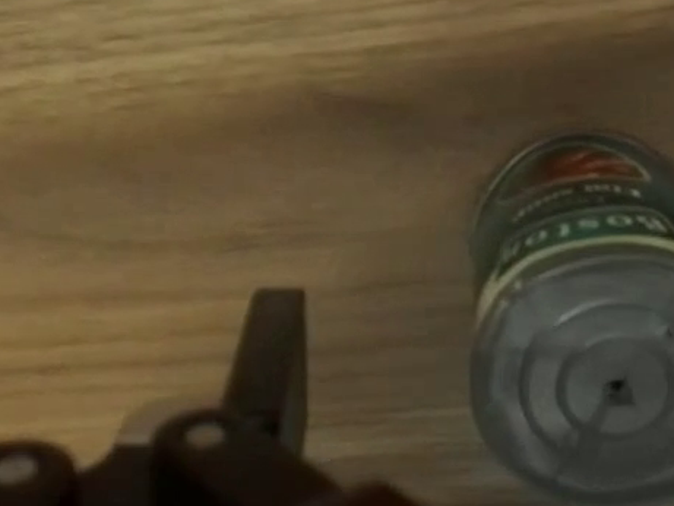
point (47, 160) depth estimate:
23.1 cm.
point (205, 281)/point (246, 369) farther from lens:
Point (205, 281).
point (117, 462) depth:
12.2 cm.
